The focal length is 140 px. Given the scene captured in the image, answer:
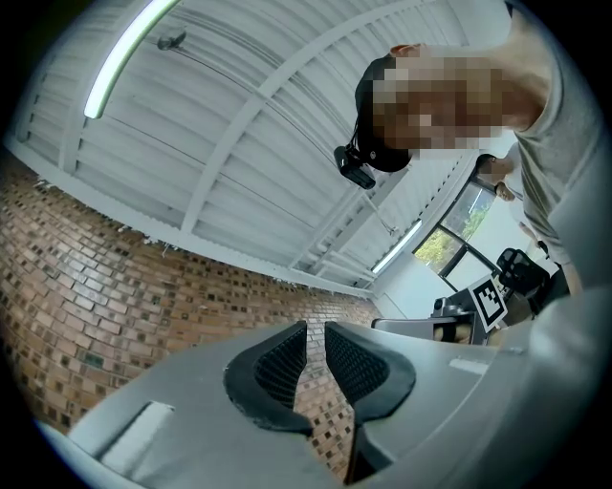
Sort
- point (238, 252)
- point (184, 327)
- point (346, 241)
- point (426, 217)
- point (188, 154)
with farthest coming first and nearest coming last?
point (426, 217) > point (346, 241) > point (238, 252) > point (188, 154) > point (184, 327)

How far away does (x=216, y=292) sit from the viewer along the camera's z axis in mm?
870

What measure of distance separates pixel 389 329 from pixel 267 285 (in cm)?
124.5

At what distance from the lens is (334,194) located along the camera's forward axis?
159.1cm

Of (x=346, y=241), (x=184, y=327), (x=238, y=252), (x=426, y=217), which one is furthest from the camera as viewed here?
(x=426, y=217)

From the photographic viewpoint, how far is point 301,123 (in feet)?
3.39

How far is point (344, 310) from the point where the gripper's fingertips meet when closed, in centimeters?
190.7

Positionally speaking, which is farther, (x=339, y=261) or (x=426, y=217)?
(x=426, y=217)

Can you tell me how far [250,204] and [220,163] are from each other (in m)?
0.49

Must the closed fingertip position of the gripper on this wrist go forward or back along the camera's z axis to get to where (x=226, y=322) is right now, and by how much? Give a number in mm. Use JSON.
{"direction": "forward", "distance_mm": 644}

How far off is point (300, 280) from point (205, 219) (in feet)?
4.04

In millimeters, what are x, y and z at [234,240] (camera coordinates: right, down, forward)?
(-808, -37, 1506)

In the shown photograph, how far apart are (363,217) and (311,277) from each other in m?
1.03

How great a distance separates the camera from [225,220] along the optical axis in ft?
4.40

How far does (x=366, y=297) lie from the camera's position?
2.65 meters

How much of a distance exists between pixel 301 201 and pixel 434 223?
2.88 metres

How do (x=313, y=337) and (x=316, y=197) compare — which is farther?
(x=316, y=197)

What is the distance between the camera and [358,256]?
7.801ft

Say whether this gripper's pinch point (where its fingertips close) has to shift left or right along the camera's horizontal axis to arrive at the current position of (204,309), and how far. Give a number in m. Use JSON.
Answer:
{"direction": "left", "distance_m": 0.631}

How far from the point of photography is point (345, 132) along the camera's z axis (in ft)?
3.85

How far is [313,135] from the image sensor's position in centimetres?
111.5

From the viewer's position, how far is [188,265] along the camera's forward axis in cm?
85.6

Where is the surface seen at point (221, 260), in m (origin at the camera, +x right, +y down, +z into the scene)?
(-0.736, 0.144, 1.125)

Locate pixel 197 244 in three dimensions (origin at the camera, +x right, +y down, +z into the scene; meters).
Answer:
(-0.941, 0.005, 1.063)

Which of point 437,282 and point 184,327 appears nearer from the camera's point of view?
point 184,327

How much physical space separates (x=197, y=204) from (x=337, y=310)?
183.5 centimetres

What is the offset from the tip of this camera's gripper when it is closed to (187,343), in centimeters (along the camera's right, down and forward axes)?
(-60.8, 45.0, 40.3)
